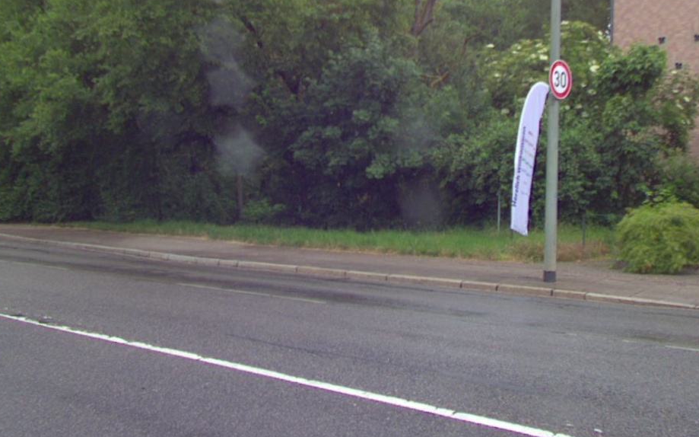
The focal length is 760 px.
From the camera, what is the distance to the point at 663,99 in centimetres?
2037

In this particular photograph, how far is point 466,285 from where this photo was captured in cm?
1241

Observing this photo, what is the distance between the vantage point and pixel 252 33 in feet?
75.8

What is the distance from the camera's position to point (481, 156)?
18.3 metres

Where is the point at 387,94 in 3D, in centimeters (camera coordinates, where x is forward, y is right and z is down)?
(2003, 99, -321)

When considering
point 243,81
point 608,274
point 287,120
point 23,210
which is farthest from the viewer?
point 23,210

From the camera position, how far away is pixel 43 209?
30399mm

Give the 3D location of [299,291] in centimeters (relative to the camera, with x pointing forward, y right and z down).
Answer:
(1158, -77, 106)

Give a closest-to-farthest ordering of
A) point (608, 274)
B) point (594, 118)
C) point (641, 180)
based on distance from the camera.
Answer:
point (608, 274) < point (641, 180) < point (594, 118)

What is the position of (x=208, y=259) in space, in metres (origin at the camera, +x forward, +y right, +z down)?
(16.37, -3.06, 0.85)

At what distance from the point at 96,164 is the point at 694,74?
67.2 ft

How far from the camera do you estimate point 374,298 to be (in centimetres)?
1088

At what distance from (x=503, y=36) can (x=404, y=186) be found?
133 feet

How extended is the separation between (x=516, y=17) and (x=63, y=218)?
39.5 meters

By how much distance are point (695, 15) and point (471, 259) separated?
38.7 ft

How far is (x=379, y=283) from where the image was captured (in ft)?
43.0

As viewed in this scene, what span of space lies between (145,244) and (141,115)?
15.7 ft

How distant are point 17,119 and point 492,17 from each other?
39.9 meters

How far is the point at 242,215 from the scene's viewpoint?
115ft

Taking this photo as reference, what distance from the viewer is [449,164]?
19507 millimetres

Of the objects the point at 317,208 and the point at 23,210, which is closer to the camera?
the point at 317,208

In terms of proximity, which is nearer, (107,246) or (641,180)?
(641,180)

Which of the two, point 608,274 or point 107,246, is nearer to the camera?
point 608,274
